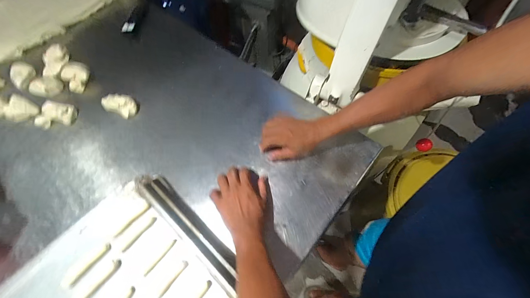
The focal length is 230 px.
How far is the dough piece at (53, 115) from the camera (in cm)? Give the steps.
Edge pixels: (35, 117), (77, 117)
Physical span ≈ 10.8 cm
Apparent span = 77 - 35 = 42 px
Depth = focal length · physical span / apparent span = 230 · 10.8 / 42 = 59.1 cm
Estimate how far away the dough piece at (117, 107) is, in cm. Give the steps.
Edge pixels: (102, 97), (137, 112)
Physical span ≈ 10.1 cm
Apparent span = √((137 - 102)² + (112 - 97)²) = 38 px
Depth = focal length · physical span / apparent span = 230 · 10.1 / 38 = 61.1 cm
